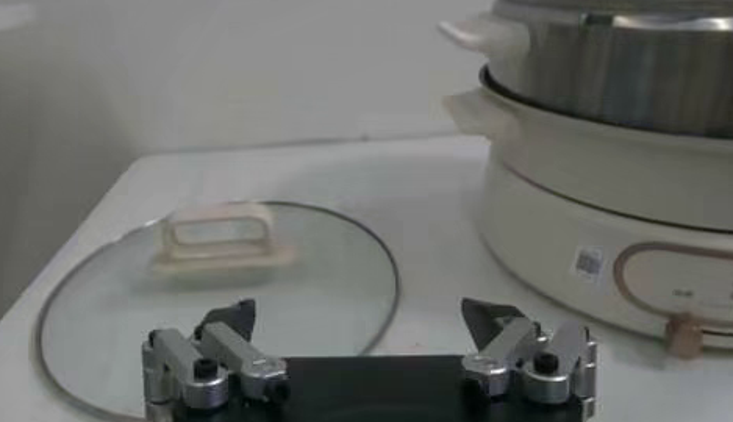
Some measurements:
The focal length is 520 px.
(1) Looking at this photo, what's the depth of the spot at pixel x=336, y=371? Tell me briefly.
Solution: I'd say 16.7 cm.
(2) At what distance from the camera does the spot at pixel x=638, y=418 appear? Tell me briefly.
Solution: I'd estimate 30.8 cm.
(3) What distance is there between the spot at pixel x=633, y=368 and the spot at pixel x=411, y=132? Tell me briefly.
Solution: Roughly 46.3 cm in a straight line.
